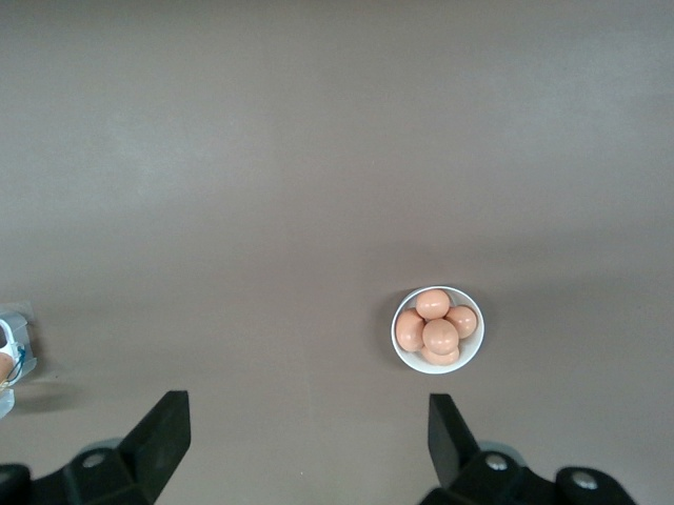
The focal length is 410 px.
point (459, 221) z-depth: 54.5 cm
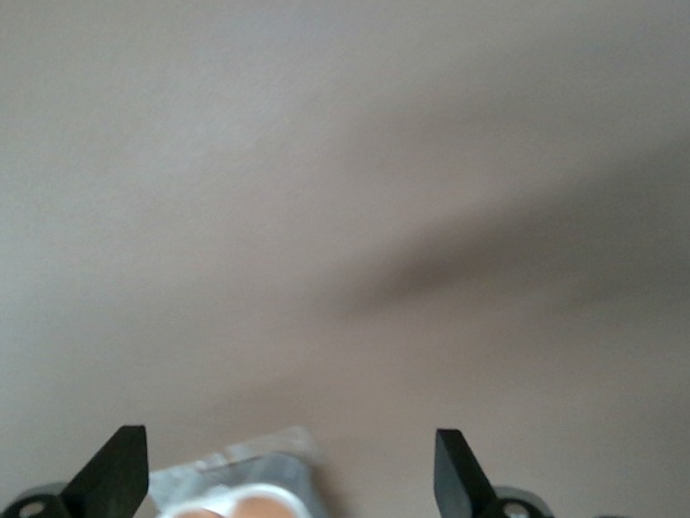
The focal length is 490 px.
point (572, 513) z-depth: 30.9 cm
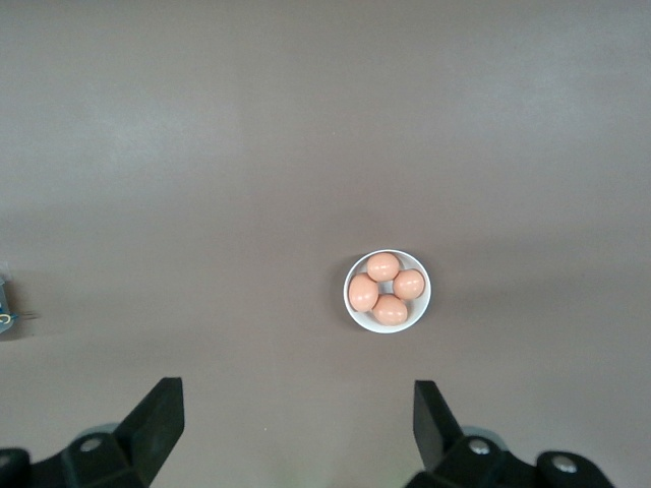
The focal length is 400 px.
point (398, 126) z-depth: 54.5 cm
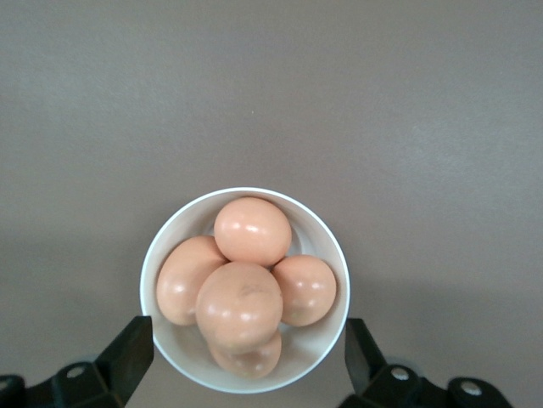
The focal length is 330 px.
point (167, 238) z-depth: 19.3 cm
